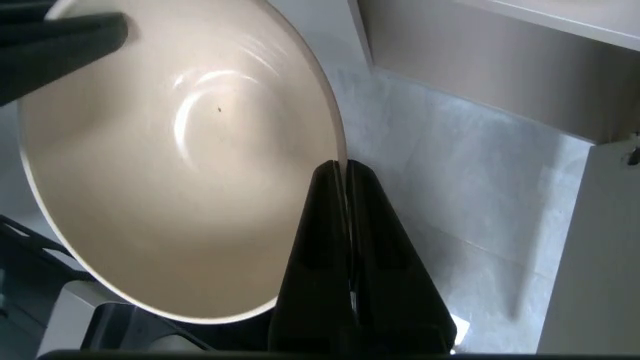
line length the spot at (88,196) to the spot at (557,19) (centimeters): 37.3
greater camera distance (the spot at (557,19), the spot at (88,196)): spot at (557,19)
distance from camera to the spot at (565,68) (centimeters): 51.5
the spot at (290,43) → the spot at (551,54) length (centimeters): 56.2
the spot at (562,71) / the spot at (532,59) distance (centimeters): 4.8
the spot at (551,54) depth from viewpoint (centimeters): 52.0
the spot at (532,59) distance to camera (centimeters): 52.7
